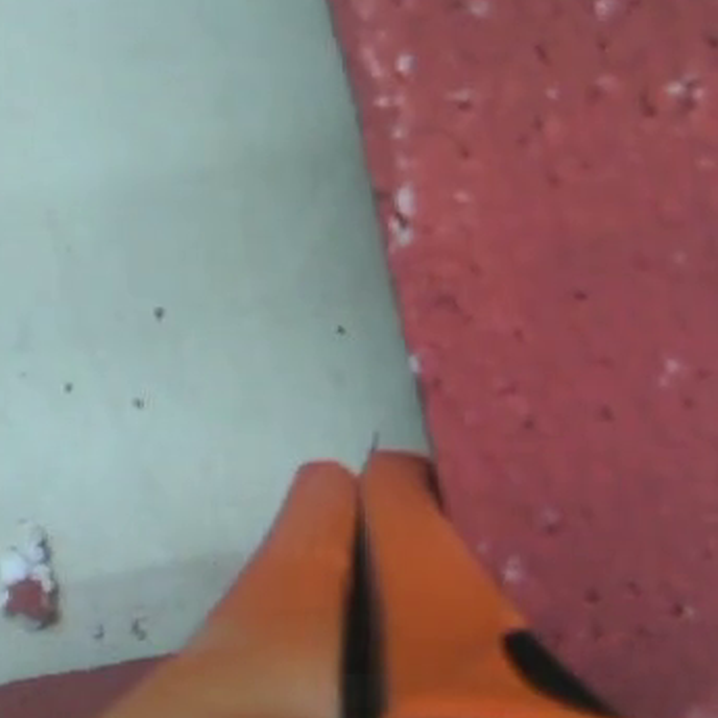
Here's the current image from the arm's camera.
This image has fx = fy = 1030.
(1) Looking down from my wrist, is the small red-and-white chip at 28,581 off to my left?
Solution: Yes.
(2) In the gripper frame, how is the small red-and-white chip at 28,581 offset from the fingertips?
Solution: 4.8 cm left, 2.4 cm down, 2.4 cm forward.
